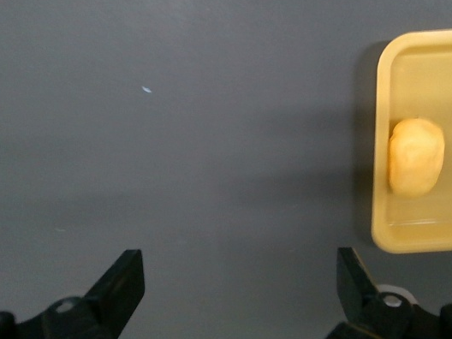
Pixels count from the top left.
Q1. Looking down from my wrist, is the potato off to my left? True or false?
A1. False

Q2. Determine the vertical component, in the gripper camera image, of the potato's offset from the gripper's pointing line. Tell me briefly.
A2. Moving 47 millimetres up aligns it.

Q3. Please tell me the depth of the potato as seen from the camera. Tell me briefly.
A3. The depth is 357 millimetres.

